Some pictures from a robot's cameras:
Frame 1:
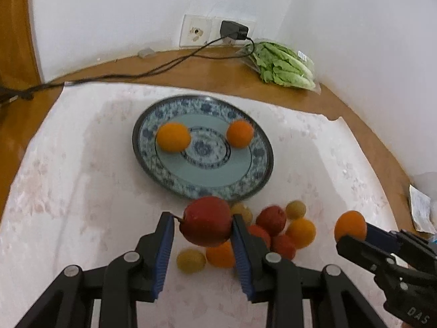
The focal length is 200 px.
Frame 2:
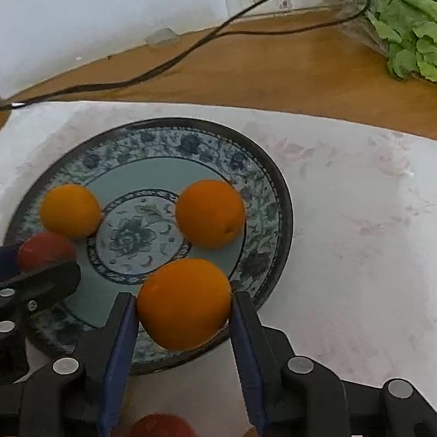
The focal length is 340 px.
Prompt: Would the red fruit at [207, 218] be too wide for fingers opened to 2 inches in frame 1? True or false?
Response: False.

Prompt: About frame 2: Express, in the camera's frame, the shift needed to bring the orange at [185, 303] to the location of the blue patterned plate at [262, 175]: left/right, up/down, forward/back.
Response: Right by 1.8 inches, then up by 2.0 inches, then forward by 3.5 inches.

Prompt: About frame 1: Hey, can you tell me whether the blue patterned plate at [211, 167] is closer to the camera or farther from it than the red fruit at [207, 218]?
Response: Farther.

